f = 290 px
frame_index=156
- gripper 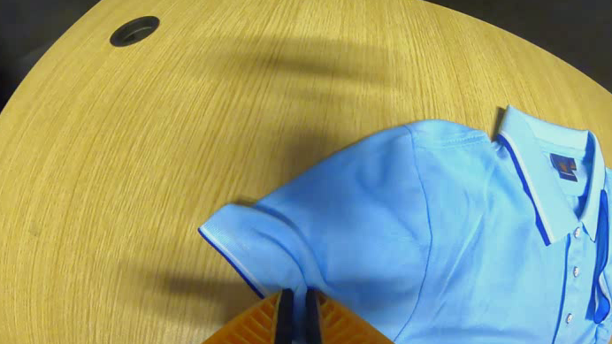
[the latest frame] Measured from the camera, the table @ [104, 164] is 16.8 centimeters away.
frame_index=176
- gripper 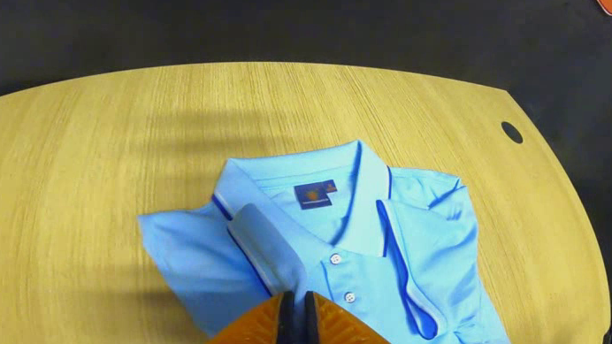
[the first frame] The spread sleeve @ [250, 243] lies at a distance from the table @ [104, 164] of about 12.8 centimeters.
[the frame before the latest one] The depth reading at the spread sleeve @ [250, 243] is 14.7 centimeters.
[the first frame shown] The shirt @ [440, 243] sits 15.3 centimeters from the camera.
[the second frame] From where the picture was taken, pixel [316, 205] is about 25.2 centimeters away.
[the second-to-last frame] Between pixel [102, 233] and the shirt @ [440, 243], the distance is 21.8 centimeters.
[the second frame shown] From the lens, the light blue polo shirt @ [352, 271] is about 22.4 centimeters away.
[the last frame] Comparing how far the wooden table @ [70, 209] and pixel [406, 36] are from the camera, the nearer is the wooden table @ [70, 209].
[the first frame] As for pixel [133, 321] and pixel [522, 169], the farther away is pixel [522, 169].
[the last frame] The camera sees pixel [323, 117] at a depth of 33.8 centimeters.
